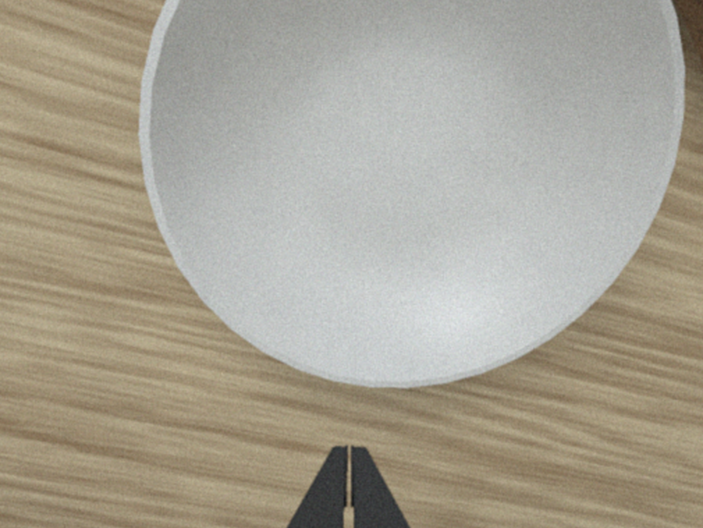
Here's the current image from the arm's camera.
Relative to the camera, the bowl at (407, 169) sits at a depth of 7 in.
The camera's distance to the surface at (7, 55) comes out to 6 in.
In this image, the depth of the surface at (266, 287) is roughly 7 in.
Between the surface at (35, 418) and the surface at (474, 184), the one more in the foreground is the surface at (474, 184).
